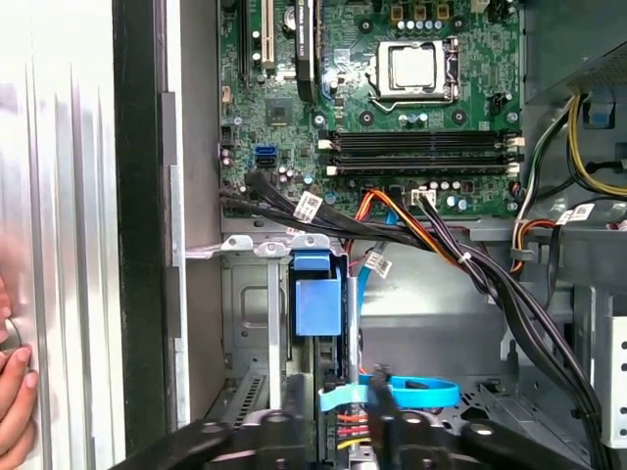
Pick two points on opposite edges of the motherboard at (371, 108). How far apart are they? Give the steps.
True size: about 24.4 cm
Edges: (220, 108), (519, 108)
Size in pixels = 519 - 220 = 299 px
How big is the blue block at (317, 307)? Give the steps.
True size: about 2.6 cm
Edges: (317, 280), (317, 335)
Size in pixels = 335 - 280 = 55 px
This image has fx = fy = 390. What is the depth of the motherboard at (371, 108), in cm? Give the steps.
Depth = focal length * true size / size in pixels = 390 * 24.4 / 299 = 31.8 cm
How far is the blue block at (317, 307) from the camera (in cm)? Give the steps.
Depth = focal length * true size / size in pixels = 390 * 2.6 / 55 = 18.4 cm
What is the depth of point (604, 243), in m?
0.220
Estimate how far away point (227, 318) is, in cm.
33.5
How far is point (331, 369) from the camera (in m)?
0.187
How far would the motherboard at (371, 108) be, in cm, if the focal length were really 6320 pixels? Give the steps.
Depth = focal length * true size / size in pixels = 6320 * 24.4 / 299 = 515.7 cm
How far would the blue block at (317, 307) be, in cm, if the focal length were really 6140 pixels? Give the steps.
Depth = focal length * true size / size in pixels = 6140 * 2.6 / 55 = 290.3 cm
